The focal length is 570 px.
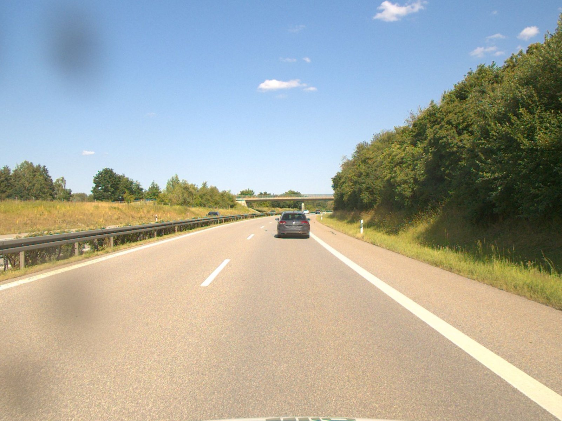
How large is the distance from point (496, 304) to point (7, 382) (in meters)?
7.55

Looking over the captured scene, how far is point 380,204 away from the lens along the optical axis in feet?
186

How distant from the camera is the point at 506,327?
758cm

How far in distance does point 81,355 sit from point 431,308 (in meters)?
5.43

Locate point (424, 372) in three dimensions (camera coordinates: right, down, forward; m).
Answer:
(1.37, 1.48, 5.45)

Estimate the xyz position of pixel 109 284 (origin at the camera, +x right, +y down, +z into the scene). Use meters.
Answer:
(-3.40, 1.40, 11.24)

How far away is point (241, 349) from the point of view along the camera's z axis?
6.19m

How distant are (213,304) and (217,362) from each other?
3425 mm

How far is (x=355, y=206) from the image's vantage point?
76.2 metres

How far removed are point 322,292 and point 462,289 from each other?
2847 millimetres

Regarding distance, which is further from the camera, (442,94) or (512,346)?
(442,94)

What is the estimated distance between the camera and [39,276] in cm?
1217

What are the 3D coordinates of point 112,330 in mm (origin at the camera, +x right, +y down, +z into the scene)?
(-2077, 1415, 7000)

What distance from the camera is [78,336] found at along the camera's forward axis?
6.65m

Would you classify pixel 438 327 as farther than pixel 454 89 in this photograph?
No

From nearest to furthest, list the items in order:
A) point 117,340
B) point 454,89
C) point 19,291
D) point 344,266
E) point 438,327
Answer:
point 117,340 → point 438,327 → point 19,291 → point 344,266 → point 454,89

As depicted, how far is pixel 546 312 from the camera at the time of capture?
8.80 metres

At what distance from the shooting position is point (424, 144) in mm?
40920

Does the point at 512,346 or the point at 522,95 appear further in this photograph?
the point at 522,95

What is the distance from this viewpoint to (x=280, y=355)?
5942mm

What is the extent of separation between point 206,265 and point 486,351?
33.0 ft

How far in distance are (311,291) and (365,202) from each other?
50720 millimetres

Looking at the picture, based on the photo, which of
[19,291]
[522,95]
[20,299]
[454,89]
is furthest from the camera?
[454,89]
